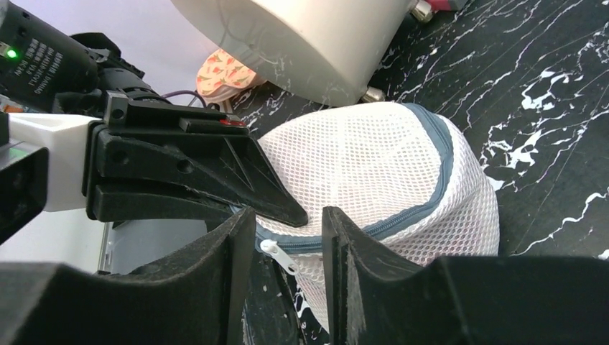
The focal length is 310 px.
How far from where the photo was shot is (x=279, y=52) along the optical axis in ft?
1.061

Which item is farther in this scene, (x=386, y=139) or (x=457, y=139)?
(x=386, y=139)

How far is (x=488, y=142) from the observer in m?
0.285

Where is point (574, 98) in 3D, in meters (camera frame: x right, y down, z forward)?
(0.222, -0.064, 0.254)

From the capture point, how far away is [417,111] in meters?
0.240

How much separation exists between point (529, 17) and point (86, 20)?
770mm

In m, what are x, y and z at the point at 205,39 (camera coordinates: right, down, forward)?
(-0.235, -0.321, 0.732)

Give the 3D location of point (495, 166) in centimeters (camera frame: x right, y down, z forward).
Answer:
(16.9, -0.8, 27.3)

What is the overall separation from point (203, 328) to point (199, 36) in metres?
0.781

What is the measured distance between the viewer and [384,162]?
0.226 metres

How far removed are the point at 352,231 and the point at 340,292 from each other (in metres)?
0.023

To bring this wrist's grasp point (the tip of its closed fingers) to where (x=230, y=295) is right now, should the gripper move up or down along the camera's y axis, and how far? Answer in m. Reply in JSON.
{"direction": "down", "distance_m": 0.018}

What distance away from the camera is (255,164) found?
0.733 ft

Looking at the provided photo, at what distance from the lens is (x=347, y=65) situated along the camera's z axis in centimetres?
29.9

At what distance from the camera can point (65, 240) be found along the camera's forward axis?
144.7cm

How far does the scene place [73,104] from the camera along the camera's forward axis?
7.99 inches

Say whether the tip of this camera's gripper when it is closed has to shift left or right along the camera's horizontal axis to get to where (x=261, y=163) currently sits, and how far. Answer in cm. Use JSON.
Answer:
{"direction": "left", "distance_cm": 2.2}

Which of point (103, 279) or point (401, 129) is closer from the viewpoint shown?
point (103, 279)

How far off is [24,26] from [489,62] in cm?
37.8

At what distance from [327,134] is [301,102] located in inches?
10.28

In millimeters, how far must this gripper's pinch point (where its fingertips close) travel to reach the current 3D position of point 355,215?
68

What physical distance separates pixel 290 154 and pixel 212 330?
0.183 metres

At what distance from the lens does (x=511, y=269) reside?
0.110ft

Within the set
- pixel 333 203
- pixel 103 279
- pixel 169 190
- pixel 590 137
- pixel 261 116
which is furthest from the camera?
pixel 261 116

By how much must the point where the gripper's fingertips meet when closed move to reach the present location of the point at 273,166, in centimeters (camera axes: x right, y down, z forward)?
(-1.6, -2.4, 9.1)

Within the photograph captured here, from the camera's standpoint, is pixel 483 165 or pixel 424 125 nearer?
pixel 424 125

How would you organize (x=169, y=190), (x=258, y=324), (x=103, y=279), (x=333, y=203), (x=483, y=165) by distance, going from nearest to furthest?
1. (x=103, y=279)
2. (x=169, y=190)
3. (x=333, y=203)
4. (x=483, y=165)
5. (x=258, y=324)
